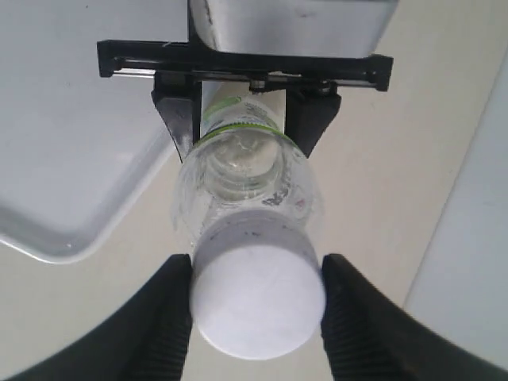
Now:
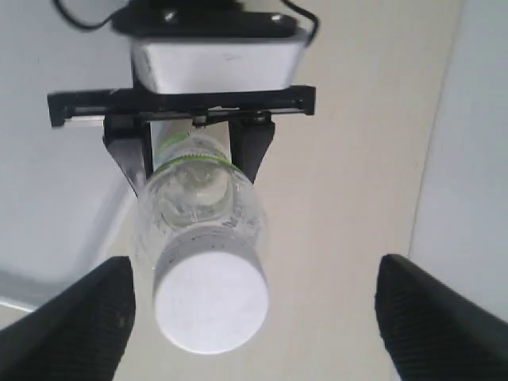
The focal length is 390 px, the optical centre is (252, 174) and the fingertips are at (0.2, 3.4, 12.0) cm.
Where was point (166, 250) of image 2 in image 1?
[212, 227]
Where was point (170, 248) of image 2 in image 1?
[216, 227]
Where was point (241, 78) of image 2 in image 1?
[314, 41]
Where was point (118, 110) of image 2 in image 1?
[170, 66]
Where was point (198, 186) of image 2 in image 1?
[245, 156]
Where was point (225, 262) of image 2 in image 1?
[281, 260]
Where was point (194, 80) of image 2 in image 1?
[259, 39]
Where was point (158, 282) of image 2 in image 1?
[201, 267]
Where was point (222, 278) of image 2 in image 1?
[272, 279]
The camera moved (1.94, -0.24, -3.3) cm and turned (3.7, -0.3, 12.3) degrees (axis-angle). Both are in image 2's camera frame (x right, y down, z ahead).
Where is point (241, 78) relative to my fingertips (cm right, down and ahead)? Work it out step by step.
Match in image 1: (314, 41)
Lens distortion: small
Without the rotation = (314, 41) rotated by (-3.7, 0.3, -12.3) degrees = (288, 58)
Parallax in x = 288 - 241 = 47 px
Pixels from centre = 288 - 252 = 36 px
Depth = (focal length * move right - pixels from centre * move ahead) / parallax = (390 * 1.94 - 36 * (-3.3)) / 47 = (756.6 - (-118.8)) / 47 = 875.4 / 47 = 18.6 cm
Right of the camera = (x - centre x) * depth / focal length = (241 - 252) * 18.6 / 390 = -0.5 cm
Down from the camera = (y - centre y) * depth / focal length = (78 - 174) * 18.6 / 390 = -4.6 cm
Offset = (right, down, depth) - fingertips = (-0.5, -4.6, 18.6) - (0.2, 3.4, 12.0) = (-0.7, -8.0, 6.6) cm
Is that point where the fingertips would close? no
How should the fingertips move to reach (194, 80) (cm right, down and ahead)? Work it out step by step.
Match in image 1: (259, 39)
Lens distortion: small
Without the rotation = (259, 39) rotated by (-3.7, 0.3, -12.3) degrees = (235, 68)
Parallax in x = 235 - 194 = 41 px
Pixels from centre = 235 - 252 = -17 px
Depth = (focal length * move right - pixels from centre * move ahead) / parallax = (390 * 1.94 - (-17) * (-3.3)) / 41 = (756.6 - 56.1) / 41 = 700.5 / 41 = 17.1 cm
Right of the camera = (x - centre x) * depth / focal length = (194 - 252) * 17.1 / 390 = -2.5 cm
Down from the camera = (y - centre y) * depth / focal length = (80 - 174) * 17.1 / 390 = -4.1 cm
Offset = (right, down, depth) - fingertips = (-2.5, -4.1, 17.1) - (0.2, 3.4, 12.0) = (-2.7, -7.5, 5.1) cm
Is that point where the fingertips would close? no
